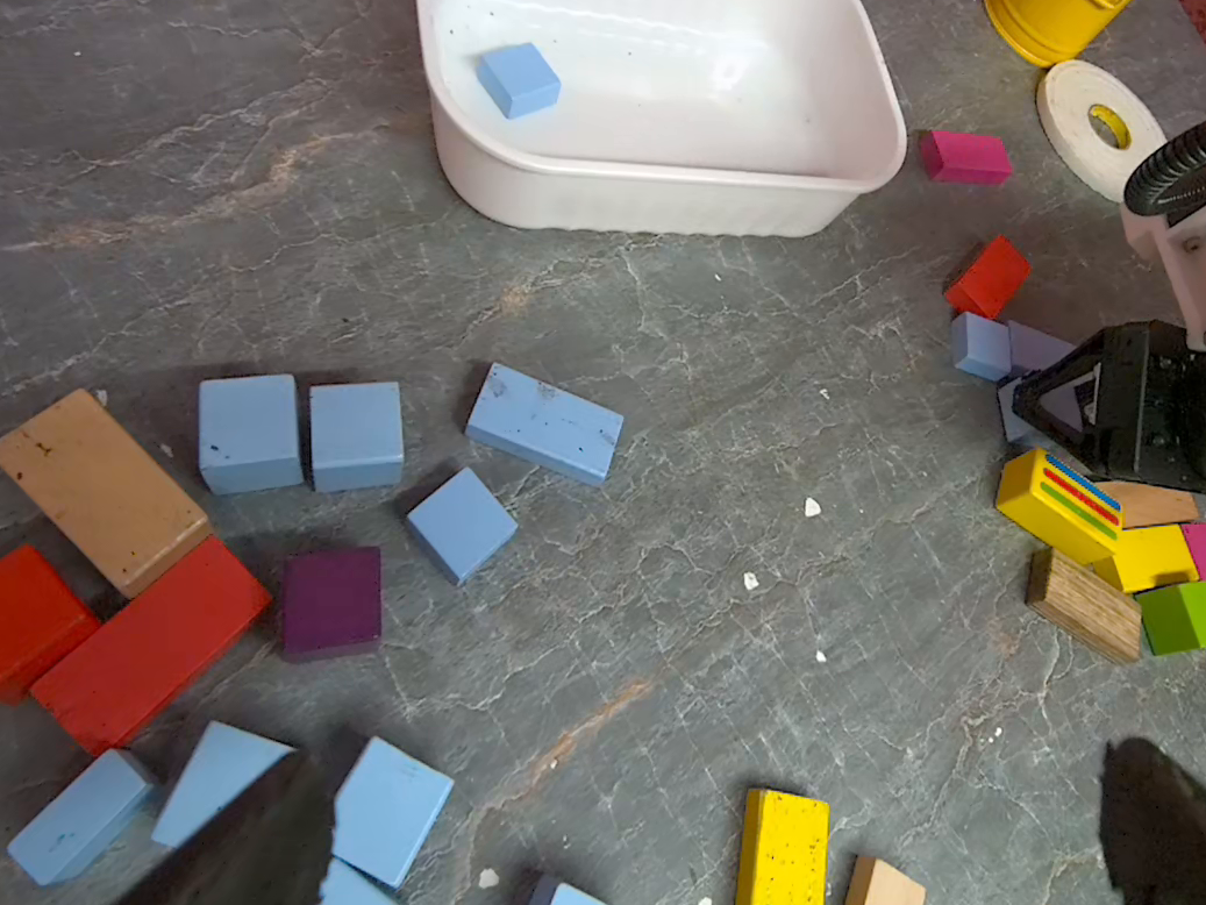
Prompt: From end to end, how long is the wood block at (78, 464)? (in cm)
Response: 6.2

Prompt: What distance is there between the white tub at (721, 125) and the wood block at (78, 464)? (in cm)
Response: 33.1

Prompt: Not the pixel distance, the real one: how far is the purple block at (334, 585) from the blue cube at (349, 411)? (in cm)
Response: 5.8

Prompt: What's the z-distance of the blue cube at (349, 411) from the camera? (in cm)
Response: 28.6

Prompt: depth from camera for the wood block at (78, 464)
(in cm)
Response: 24.7

